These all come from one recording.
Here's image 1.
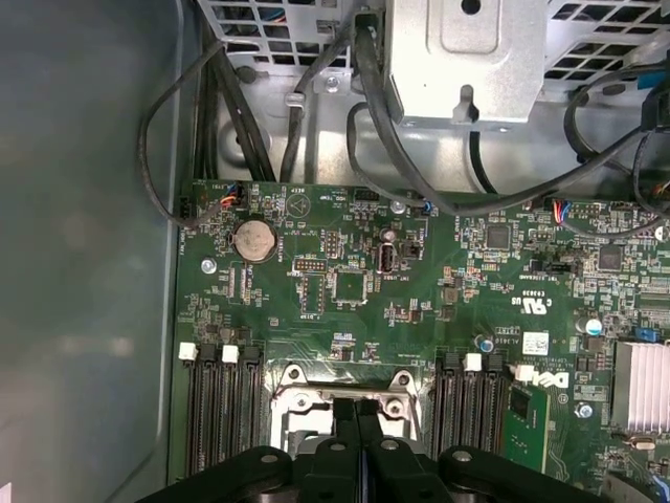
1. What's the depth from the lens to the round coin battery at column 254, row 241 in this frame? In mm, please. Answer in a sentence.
The depth is 205 mm.
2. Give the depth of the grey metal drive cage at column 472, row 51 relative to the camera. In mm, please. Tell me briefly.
Roughly 128 mm from the viewpoint.
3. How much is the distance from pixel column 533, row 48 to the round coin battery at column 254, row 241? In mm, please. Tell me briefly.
Straight line: 139 mm.
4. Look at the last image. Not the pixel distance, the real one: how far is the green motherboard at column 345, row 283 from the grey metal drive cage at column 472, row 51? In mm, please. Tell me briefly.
roughly 119 mm
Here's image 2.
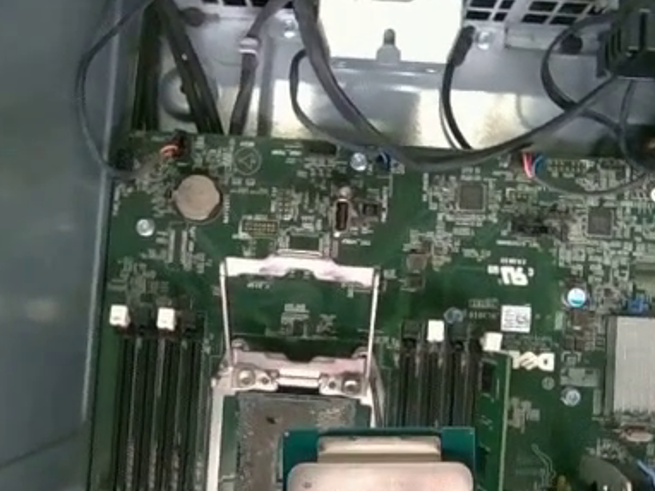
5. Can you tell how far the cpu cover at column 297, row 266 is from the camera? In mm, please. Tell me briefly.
304 mm, roughly.
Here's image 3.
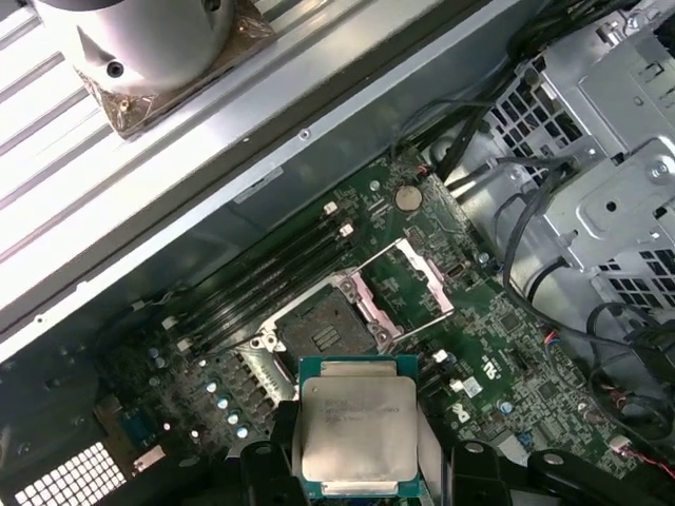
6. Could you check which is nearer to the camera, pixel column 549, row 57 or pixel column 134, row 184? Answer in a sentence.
I'd say pixel column 549, row 57.
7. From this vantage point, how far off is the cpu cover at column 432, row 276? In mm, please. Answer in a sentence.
It's about 316 mm away.
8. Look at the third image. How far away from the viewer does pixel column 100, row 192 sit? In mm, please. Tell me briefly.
Estimated at 355 mm.
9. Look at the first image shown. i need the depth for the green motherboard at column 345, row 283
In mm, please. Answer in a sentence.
The green motherboard at column 345, row 283 sits about 211 mm away.
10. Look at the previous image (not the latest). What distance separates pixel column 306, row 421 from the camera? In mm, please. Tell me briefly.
Somewhere near 297 mm.
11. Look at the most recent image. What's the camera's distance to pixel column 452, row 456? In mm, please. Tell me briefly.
108 mm.
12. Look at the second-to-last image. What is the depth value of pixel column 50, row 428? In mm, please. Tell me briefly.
Around 266 mm.
